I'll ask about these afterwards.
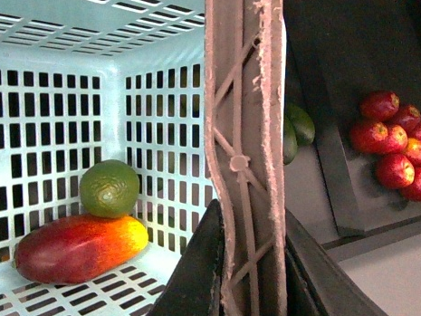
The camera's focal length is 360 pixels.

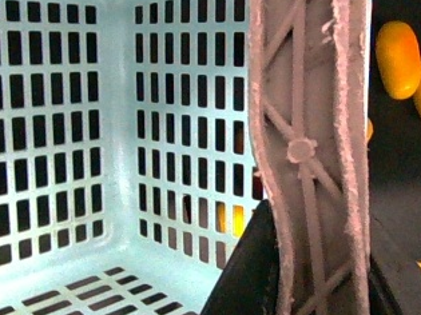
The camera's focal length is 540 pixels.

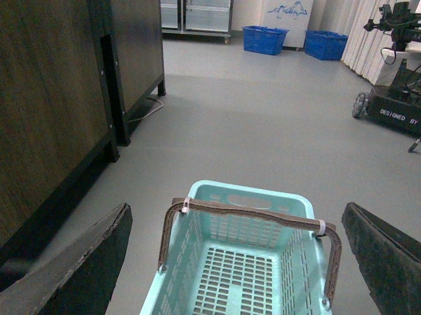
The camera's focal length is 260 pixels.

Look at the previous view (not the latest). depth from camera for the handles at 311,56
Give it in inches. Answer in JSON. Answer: {"result_in": 2.9}
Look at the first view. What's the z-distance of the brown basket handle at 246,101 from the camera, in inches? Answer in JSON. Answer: {"result_in": 3.0}
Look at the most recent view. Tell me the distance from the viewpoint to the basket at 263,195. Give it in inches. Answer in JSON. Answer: {"result_in": 24.3}
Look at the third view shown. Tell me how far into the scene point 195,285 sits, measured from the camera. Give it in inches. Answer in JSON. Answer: {"result_in": 24.2}
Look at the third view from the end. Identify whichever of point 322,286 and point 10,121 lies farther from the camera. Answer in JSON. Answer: {"result": "point 10,121"}
